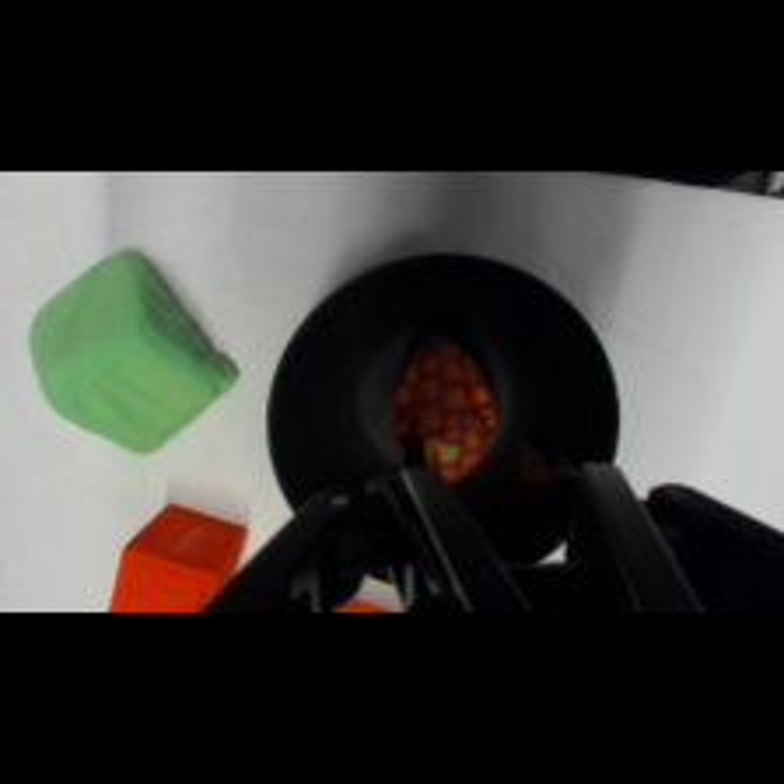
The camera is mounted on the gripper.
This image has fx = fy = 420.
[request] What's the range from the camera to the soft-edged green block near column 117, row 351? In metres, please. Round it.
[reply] Approximately 0.22 m
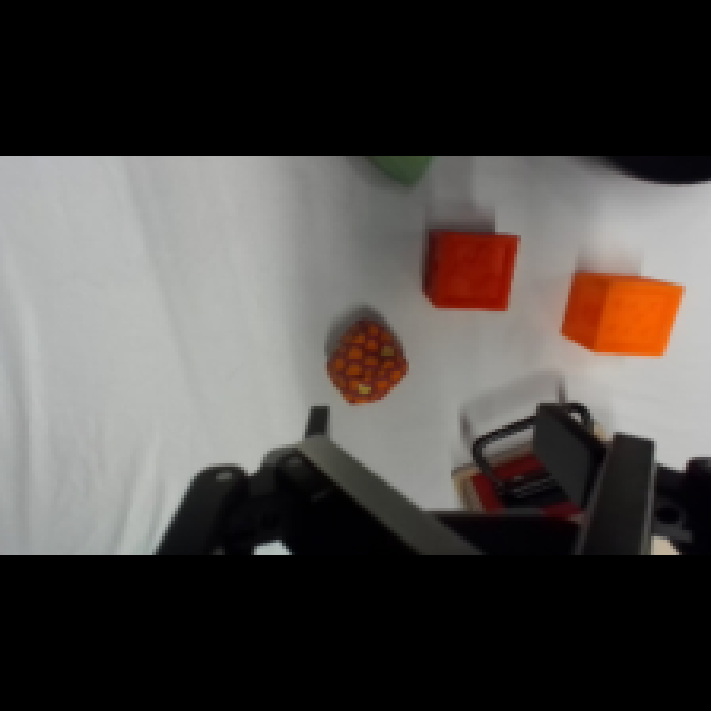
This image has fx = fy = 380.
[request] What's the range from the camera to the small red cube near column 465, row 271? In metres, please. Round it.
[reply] Approximately 0.28 m
